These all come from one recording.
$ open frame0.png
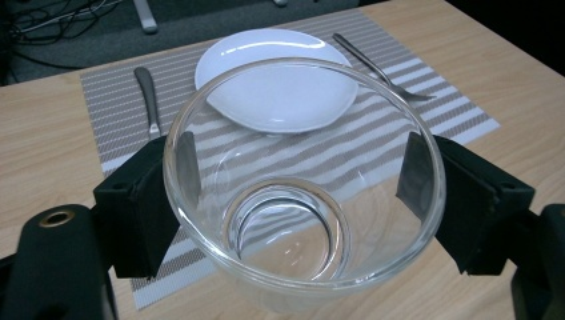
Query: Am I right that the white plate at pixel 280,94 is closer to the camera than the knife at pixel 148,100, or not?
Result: Yep
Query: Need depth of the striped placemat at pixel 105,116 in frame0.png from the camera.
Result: 12.9 in
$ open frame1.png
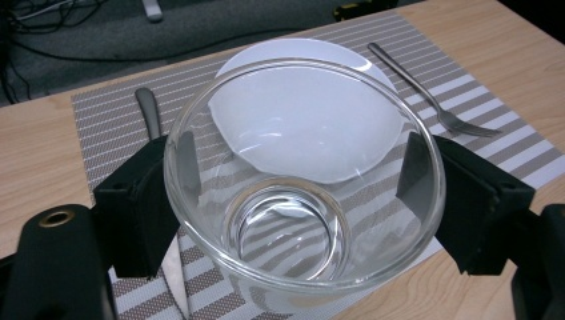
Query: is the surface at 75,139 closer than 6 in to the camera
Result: Nope
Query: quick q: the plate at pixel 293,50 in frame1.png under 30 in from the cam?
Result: Yep
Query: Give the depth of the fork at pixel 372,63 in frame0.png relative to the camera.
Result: 16.1 in
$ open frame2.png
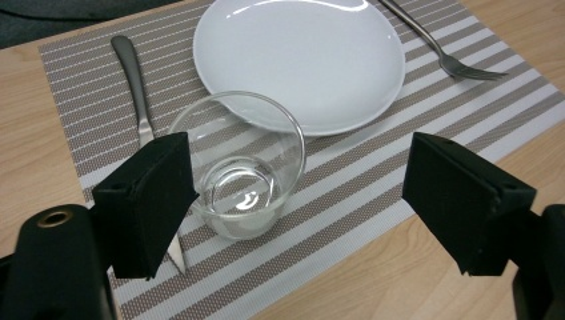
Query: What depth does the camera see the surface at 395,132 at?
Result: 10.3 in
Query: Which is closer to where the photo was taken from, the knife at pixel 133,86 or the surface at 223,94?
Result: The surface at 223,94
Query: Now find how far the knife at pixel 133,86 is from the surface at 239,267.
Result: 7.1 in
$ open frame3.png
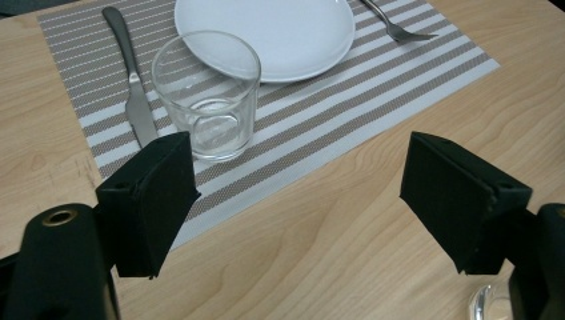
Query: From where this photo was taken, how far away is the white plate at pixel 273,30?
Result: 13.1 in
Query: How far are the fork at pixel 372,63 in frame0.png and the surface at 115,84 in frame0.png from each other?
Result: 13.4 in
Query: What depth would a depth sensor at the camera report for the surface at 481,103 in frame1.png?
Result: 13.4 in
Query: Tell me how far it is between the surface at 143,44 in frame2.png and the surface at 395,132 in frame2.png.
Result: 10.1 in
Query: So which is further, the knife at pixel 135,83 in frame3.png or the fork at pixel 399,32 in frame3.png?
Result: The fork
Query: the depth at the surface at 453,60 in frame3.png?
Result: 13.7 in
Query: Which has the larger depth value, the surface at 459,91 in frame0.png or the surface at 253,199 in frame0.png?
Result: The surface at 459,91 in frame0.png
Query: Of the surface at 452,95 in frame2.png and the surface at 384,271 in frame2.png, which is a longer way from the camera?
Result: The surface at 452,95 in frame2.png
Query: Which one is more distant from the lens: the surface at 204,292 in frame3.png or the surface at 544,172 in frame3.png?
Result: The surface at 544,172 in frame3.png
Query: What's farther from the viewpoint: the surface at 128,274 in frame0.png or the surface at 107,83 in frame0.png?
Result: The surface at 107,83 in frame0.png
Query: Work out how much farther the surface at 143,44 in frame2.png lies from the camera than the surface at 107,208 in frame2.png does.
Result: 8.4 in
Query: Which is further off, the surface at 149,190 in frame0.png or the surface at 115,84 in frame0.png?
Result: The surface at 115,84 in frame0.png
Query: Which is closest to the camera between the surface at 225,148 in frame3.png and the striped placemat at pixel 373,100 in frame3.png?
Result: The surface at 225,148 in frame3.png
